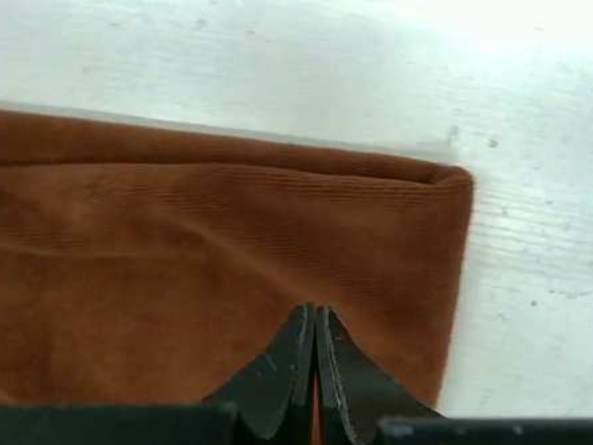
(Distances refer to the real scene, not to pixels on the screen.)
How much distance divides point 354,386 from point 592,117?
15.1 cm

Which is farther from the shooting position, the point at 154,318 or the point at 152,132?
the point at 154,318

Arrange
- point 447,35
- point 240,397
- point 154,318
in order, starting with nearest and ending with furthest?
point 240,397 < point 447,35 < point 154,318

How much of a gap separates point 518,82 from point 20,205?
0.196 meters

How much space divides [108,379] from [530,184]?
0.199 metres

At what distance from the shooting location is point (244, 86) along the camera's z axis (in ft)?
0.649

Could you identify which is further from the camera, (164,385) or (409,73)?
(164,385)

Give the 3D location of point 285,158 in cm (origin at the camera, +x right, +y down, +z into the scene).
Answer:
(-0.4, -2.4, 20.1)

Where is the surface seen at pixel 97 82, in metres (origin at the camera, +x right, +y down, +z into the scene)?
(-0.075, -0.053, 0.205)

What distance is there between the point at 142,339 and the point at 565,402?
7.46 inches

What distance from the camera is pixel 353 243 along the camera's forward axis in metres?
0.204

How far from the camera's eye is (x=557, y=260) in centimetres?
20.3

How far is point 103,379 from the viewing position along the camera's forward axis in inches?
9.47

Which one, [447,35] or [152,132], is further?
[152,132]

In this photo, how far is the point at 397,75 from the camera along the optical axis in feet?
0.620

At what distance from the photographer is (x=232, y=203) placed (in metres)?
0.204

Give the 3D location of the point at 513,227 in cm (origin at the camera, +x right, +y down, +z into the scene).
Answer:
(8.4, 0.2, 20.1)

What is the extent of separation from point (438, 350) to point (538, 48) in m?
0.120

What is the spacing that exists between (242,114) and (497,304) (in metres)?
0.127

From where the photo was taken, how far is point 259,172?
0.652ft

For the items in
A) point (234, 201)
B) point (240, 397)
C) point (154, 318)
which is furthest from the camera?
point (154, 318)

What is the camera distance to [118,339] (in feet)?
0.772

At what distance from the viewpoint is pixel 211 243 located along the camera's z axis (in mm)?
211
